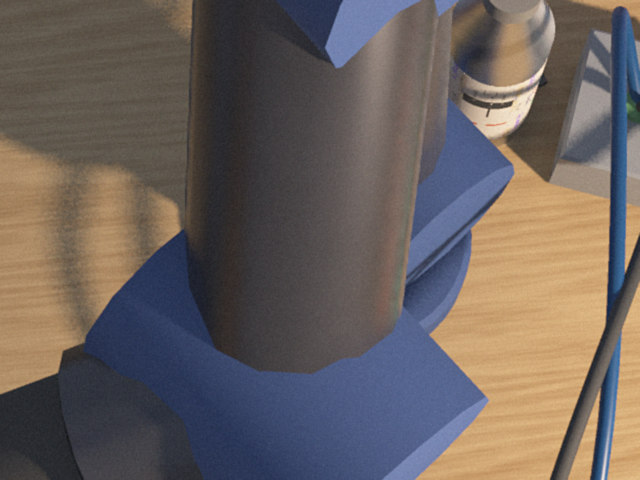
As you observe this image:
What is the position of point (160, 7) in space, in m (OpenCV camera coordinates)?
(-0.096, -0.140, 1.035)

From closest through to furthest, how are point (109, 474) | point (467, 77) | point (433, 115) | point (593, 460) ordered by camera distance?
point (109, 474) → point (433, 115) → point (593, 460) → point (467, 77)

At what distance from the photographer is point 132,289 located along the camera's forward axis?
0.575 metres

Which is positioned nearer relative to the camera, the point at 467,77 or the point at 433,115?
the point at 433,115

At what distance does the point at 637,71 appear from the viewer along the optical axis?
958mm

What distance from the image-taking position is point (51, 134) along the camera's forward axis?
3.315 ft

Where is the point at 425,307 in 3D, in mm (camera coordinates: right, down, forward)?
(58, 37, 947)

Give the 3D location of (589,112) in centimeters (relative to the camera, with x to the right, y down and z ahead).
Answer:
(15.2, -7.2, 97.0)

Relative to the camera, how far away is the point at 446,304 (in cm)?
95.0

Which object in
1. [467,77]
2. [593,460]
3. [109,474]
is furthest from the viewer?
[467,77]

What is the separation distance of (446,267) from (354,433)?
15.96 inches

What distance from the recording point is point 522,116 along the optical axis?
3.230 ft

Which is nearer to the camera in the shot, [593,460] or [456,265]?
[593,460]

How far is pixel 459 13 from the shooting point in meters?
0.905

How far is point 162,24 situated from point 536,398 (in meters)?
0.313

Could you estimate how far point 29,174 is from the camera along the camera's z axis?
3.290ft

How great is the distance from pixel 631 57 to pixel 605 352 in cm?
23.9

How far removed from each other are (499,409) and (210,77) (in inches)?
19.21

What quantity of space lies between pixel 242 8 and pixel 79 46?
546 mm

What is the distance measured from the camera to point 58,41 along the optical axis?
1.028m

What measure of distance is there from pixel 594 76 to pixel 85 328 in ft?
1.055

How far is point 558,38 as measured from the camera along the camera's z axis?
103.4 cm

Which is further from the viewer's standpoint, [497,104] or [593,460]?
[497,104]
